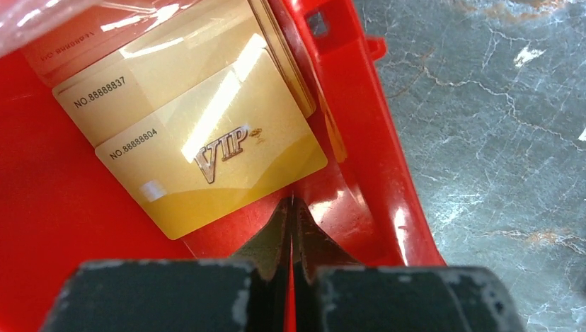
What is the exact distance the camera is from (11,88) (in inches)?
4.17

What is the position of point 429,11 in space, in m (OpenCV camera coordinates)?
(0.052, -0.059, 0.116)

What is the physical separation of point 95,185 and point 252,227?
0.07 m

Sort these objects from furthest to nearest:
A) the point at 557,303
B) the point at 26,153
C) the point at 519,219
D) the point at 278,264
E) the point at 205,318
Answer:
1. the point at 557,303
2. the point at 519,219
3. the point at 26,153
4. the point at 278,264
5. the point at 205,318

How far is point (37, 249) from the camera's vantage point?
9.6cm

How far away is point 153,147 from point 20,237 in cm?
5.2

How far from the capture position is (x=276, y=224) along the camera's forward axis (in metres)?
0.11

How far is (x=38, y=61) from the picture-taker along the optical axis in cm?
11.5

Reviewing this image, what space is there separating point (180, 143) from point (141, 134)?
1.6 cm

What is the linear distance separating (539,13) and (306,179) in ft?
0.37

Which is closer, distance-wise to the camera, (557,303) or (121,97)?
(121,97)

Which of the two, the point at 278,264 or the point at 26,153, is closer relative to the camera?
the point at 278,264

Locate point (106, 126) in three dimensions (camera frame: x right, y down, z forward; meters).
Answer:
(-0.075, -0.016, 0.124)

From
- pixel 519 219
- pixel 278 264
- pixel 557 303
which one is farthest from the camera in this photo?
pixel 557 303

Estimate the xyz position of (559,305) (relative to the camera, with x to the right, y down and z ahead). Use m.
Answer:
(0.155, 0.081, 0.174)

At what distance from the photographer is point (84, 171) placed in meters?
0.12

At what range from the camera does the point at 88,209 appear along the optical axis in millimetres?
117

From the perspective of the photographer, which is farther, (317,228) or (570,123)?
(570,123)

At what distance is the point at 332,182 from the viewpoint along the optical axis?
14.5 centimetres

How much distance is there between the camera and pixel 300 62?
0.397ft

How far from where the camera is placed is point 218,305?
0.03m

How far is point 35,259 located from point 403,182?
0.360ft
